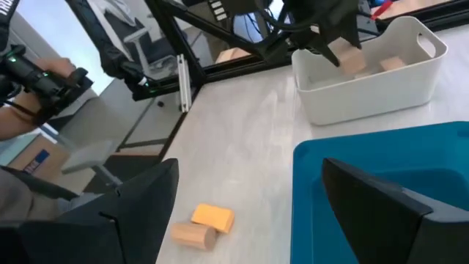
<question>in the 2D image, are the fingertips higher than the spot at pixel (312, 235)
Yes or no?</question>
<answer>Yes.</answer>
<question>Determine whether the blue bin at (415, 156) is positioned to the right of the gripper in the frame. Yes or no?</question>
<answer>Yes.</answer>
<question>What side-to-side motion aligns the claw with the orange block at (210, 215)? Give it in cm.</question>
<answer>Seen from the wrist camera, the orange block at (210, 215) is offset from the fingertips by 4.4 cm to the left.</answer>
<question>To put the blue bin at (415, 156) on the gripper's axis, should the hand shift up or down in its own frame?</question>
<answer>In gripper coordinates, pointing straight at the blue bin at (415, 156) requires the gripper to move down.</answer>
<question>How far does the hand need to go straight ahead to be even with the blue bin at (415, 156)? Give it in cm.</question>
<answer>Projected onto the approach axis, the distance from the fingertips to the blue bin at (415, 156) comes to 15.1 cm.</answer>
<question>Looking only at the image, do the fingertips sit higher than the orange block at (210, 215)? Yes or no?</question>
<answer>Yes.</answer>
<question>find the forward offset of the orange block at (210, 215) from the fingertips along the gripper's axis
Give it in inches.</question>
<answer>The orange block at (210, 215) lies ahead of the gripper tips, along the gripper axis, by 7.2 in.</answer>
